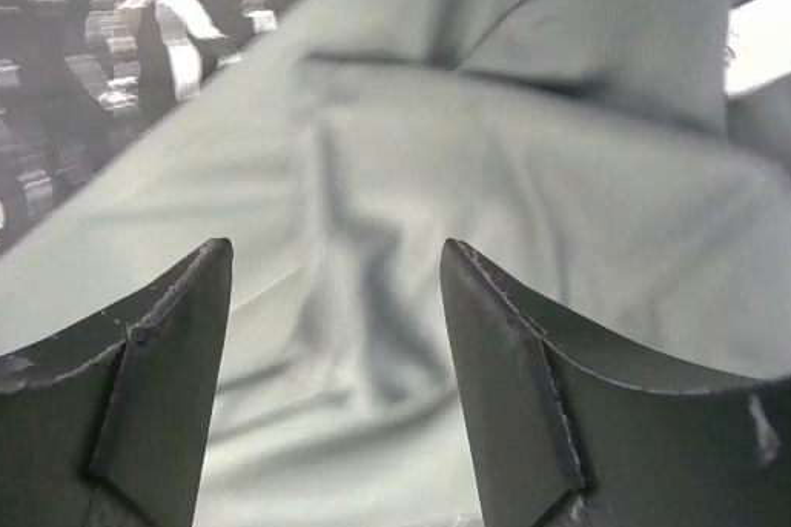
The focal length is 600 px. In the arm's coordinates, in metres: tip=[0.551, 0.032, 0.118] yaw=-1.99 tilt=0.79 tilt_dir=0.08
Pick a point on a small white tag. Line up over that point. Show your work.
Small white tag: pixel (776, 37)
Where the gripper would land: (449, 177)
Offset right in the picture ~ 0.103 m
Offset up in the picture ~ 0.054 m
Picture right, in the arm's axes = (cos(yaw), sin(yaw)) = (cos(-1.99), sin(-1.99)) = (-0.407, -0.913)
Picture up, in the arm's axes = (-sin(yaw), cos(yaw)) = (0.913, -0.407)
Move = offset right * picture right + offset up * picture up = 0.103 * (-0.407, -0.913) + 0.054 * (0.913, -0.407) = (0.007, -0.116) m
Target = tip + move = (0.551, 0.032) + (0.007, -0.116) = (0.558, -0.084) m
Distance to move = sqrt(0.007**2 + (-0.116)**2) = 0.116 m
Lined up before the move (within 0.02 m)? 0.116 >= 0.02, so no
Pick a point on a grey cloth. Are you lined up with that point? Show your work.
Grey cloth: pixel (499, 83)
Where the gripper would land: (449, 177)
Offset right in the picture ~ 0.018 m
Offset up in the picture ~ 0.038 m
Picture right, in the arm's axes = (cos(yaw), sin(yaw)) = (cos(-1.99), sin(-1.99)) = (-0.407, -0.913)
Picture up, in the arm's axes = (-sin(yaw), cos(yaw)) = (0.913, -0.407)
Move = offset right * picture right + offset up * picture up = 0.018 * (-0.407, -0.913) + 0.038 * (0.913, -0.407) = (0.027, -0.032) m
Target = tip + move = (0.551, 0.032) + (0.027, -0.032) = (0.578, 0.000) m
Distance to move = sqrt(0.027**2 + (-0.032)**2) = 0.042 m
Lined up (within 0.02 m)? 0.042 >= 0.02, so no
